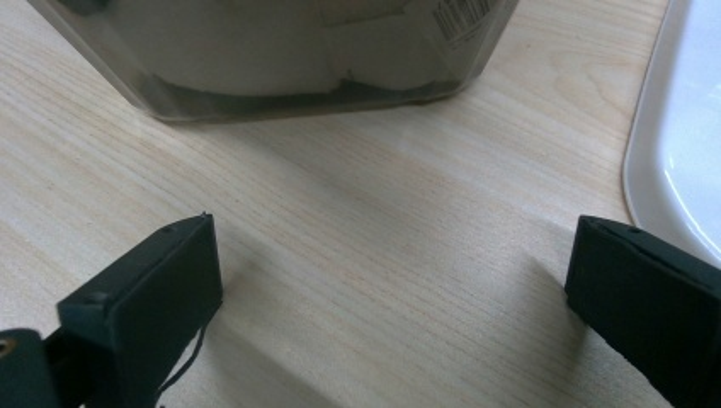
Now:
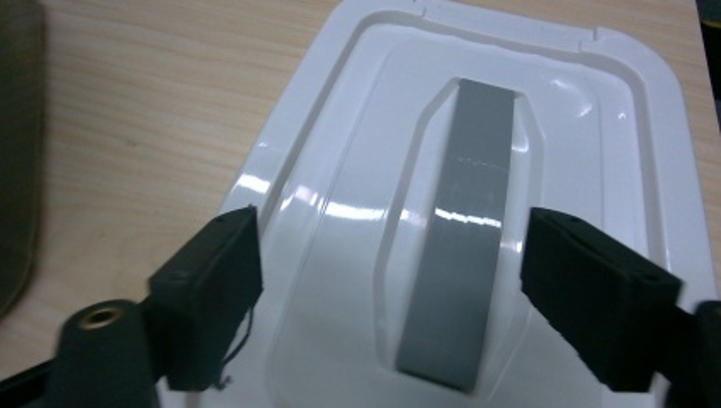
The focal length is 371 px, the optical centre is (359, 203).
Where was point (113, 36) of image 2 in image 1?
out of view
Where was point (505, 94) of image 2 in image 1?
out of view
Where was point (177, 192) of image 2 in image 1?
[593, 25]
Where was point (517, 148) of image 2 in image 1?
out of view
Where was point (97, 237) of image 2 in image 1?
[525, 46]
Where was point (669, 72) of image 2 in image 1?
out of view
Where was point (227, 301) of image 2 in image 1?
on the gripper
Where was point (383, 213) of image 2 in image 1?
out of view
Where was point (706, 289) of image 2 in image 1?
out of view
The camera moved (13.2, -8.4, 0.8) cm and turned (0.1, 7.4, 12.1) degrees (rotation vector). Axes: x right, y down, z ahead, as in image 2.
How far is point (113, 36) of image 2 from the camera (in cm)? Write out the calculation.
In image 1: out of view, so can't triangulate
Depth by eye ≈ 19.3 cm
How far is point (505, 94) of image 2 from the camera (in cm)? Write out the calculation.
In image 1: out of view, so can't triangulate
Depth by eye ≈ 17.7 cm
